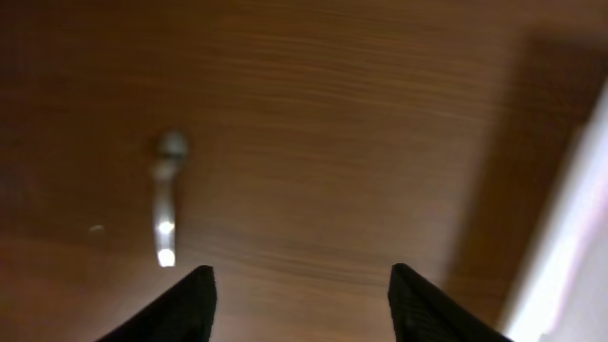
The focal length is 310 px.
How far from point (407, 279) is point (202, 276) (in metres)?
0.06

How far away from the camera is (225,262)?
304 mm

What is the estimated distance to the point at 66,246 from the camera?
0.32 metres

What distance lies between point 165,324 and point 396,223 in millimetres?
245

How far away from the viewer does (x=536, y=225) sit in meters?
0.27

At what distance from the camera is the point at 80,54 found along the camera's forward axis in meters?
0.28

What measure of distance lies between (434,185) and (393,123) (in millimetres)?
66

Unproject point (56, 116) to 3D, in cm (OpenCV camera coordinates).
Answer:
(-23.9, -5.4, 29.4)

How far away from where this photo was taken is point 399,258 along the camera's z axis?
28.6 centimetres

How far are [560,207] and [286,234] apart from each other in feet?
0.79

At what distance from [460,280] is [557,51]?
8.21 inches

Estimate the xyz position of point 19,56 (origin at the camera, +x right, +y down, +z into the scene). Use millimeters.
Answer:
(-267, -108, 286)

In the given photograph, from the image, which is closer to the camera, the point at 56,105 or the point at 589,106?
the point at 589,106

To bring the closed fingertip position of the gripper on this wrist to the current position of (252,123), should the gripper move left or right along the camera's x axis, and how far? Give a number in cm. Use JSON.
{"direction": "left", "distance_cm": 4.6}

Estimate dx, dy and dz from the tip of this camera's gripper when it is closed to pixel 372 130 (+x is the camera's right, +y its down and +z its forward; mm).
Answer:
(60, -70, 172)

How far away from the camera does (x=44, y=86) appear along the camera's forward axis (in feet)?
0.95

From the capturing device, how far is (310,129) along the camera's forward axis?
0.894ft

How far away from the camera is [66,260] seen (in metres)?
0.32

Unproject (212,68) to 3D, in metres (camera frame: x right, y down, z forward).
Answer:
(-0.081, -0.091, 0.271)

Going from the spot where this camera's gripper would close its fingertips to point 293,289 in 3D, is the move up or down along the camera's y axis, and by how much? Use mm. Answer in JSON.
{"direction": "down", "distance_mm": 81}

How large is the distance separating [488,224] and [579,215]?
0.07 metres

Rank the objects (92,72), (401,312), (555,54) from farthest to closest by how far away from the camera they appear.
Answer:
(92,72) > (555,54) > (401,312)

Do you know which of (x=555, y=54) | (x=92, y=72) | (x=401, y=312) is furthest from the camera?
(x=92, y=72)

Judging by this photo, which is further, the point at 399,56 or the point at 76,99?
the point at 76,99

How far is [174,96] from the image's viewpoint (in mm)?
279

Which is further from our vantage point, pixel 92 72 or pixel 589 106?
pixel 92 72

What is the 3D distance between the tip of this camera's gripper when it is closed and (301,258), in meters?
0.21
